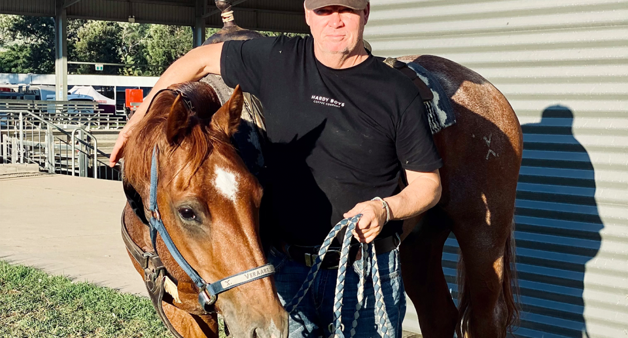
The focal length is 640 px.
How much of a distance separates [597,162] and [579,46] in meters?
0.71

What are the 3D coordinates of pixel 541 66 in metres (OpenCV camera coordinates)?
(1.41, -0.64, 3.98)

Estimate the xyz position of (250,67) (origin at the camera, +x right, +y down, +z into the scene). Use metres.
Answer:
(-0.25, -0.40, 2.53)

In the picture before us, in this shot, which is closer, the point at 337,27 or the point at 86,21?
the point at 337,27

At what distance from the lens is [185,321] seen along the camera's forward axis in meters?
2.73

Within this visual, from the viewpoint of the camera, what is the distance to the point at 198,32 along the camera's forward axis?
27234 mm

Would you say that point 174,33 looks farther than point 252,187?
Yes

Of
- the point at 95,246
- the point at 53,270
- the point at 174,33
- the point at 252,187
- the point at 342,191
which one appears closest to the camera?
the point at 252,187

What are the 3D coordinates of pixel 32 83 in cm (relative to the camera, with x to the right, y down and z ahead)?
(-1952, -594, 4434)

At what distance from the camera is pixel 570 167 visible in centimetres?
394

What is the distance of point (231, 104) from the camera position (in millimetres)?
2174

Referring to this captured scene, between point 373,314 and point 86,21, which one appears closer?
point 373,314

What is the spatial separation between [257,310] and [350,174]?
0.72 meters

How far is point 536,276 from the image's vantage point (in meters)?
4.11

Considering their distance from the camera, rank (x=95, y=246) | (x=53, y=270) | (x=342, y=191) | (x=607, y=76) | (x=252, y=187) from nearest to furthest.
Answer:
(x=252, y=187) → (x=342, y=191) → (x=607, y=76) → (x=53, y=270) → (x=95, y=246)

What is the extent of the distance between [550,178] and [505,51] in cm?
86

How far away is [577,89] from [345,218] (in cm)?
235

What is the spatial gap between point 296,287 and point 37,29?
59.0 meters

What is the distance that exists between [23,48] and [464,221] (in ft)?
178

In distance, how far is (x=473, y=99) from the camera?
335cm

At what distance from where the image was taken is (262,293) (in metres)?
1.93

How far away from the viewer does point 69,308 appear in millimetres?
4734

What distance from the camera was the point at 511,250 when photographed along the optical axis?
11.6ft
